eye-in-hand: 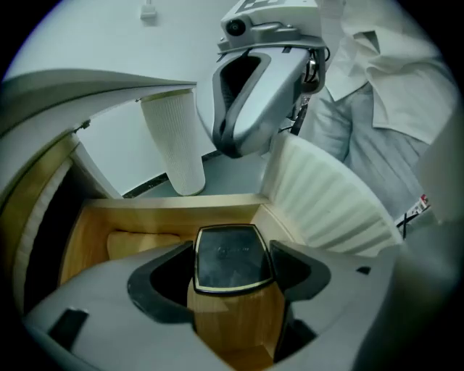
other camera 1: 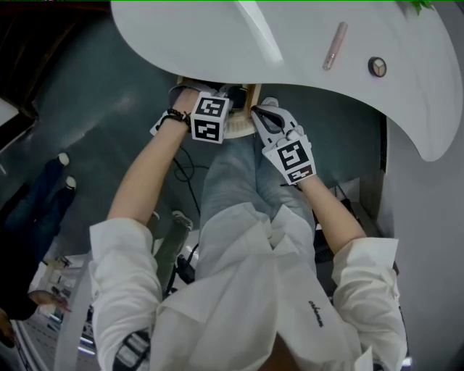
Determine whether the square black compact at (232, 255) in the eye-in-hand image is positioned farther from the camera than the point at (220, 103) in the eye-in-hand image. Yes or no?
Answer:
yes
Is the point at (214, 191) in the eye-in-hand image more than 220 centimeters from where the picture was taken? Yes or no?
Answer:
no
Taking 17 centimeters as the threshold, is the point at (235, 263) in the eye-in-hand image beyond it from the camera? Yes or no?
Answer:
no
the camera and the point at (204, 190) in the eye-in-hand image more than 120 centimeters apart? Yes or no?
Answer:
no
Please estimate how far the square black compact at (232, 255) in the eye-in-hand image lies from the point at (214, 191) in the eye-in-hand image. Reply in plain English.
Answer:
They're about 86.0 centimeters apart.
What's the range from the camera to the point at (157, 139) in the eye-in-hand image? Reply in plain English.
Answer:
It's 49.6 centimeters away.
